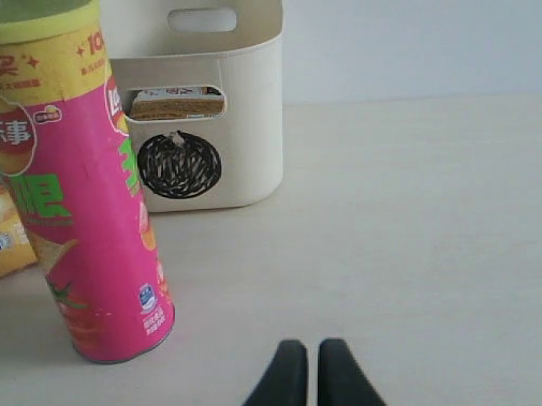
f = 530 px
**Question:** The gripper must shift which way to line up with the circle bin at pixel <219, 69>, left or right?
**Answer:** left

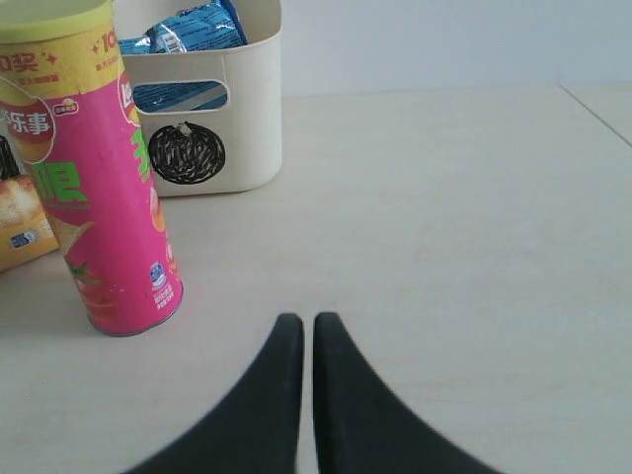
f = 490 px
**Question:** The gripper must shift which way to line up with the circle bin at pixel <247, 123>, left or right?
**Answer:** left

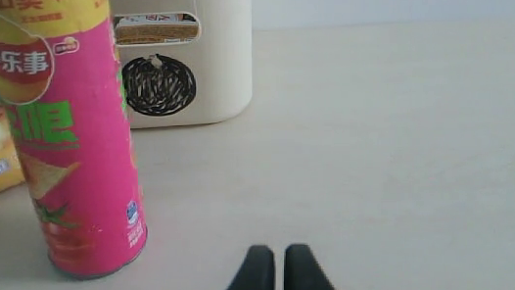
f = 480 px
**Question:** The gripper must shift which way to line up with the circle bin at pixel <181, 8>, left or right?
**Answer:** left

